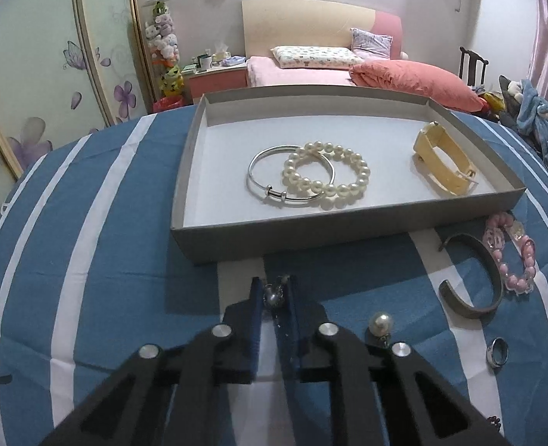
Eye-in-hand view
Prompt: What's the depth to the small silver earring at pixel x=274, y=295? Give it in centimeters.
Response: 12.0 centimeters.

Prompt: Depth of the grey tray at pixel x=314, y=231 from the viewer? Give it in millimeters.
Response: 127 millimeters.

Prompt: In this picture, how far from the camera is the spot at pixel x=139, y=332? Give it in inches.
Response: 4.3 inches.

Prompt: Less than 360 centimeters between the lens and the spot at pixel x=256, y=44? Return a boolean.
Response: True

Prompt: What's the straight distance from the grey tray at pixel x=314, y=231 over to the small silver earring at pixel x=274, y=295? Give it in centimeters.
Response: 4.0 centimeters.

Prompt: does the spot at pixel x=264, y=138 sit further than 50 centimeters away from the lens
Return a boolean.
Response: False

